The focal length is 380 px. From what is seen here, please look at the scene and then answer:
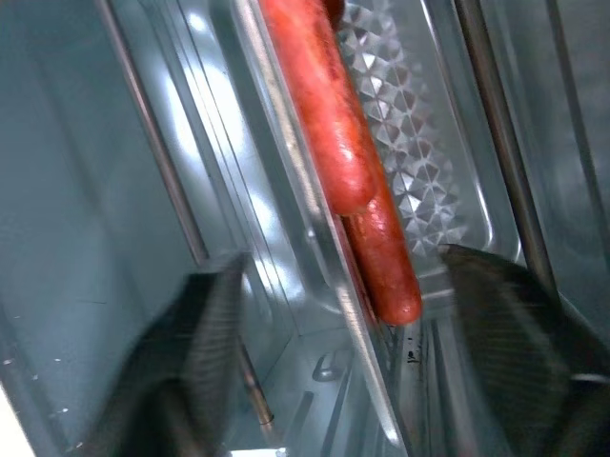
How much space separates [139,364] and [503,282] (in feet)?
0.230

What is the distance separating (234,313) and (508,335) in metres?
0.055

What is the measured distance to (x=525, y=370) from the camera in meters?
0.066

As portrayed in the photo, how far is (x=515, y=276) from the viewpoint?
75 millimetres

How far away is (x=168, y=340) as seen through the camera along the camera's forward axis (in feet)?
0.213

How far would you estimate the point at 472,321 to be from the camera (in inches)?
3.37

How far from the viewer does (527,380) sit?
6.6 cm

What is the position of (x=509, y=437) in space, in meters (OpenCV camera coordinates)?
(0.039, 0.040, 0.070)

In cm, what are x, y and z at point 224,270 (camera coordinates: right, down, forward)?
(-1.6, 0.9, 8.2)

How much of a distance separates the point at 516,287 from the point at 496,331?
0.034 ft

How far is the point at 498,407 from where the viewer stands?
7.4cm

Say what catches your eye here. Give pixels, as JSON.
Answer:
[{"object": "sausage tray", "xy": [315, 200]}]

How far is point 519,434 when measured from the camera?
2.65 inches

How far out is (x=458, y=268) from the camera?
96 millimetres

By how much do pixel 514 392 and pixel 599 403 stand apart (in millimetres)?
15
